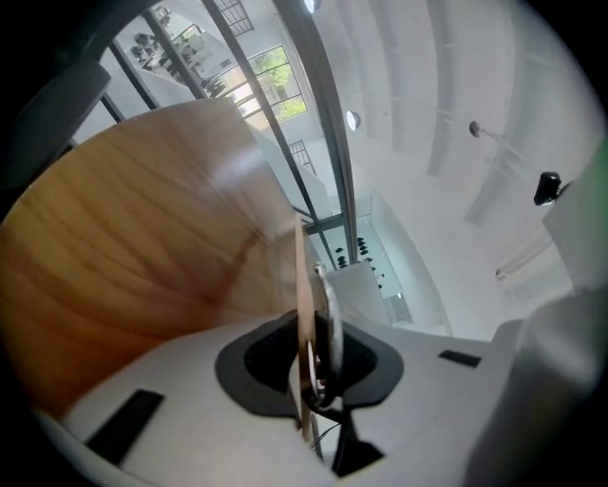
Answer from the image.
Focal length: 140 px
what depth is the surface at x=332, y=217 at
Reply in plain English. The range from the camera to the surface at x=332, y=217 is 0.88m.
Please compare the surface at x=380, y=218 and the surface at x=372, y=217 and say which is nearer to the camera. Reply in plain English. In the comparison between the surface at x=380, y=218 and the surface at x=372, y=217, the closer to the camera is the surface at x=380, y=218.
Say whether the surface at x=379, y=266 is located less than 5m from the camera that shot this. Yes
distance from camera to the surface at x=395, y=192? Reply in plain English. The surface at x=395, y=192 appears at a camera distance of 2.75m.
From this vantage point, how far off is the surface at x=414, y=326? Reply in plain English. In this image, the depth of the surface at x=414, y=326 is roughly 2.73m.
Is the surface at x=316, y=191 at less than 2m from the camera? No
